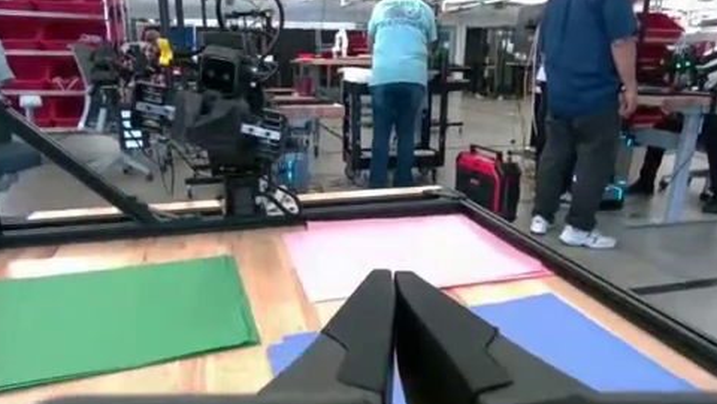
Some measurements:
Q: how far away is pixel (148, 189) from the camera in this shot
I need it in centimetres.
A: I'd say 348.1 centimetres.
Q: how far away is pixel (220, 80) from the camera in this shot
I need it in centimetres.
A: I'd say 58.4 centimetres.
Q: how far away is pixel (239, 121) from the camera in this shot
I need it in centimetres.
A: I'd say 56.9 centimetres.
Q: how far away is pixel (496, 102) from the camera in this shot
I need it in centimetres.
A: I'd say 483.3 centimetres.
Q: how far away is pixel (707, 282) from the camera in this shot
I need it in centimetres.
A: I'd say 212.4 centimetres.
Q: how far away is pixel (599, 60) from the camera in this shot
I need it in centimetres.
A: I'd say 212.0 centimetres.
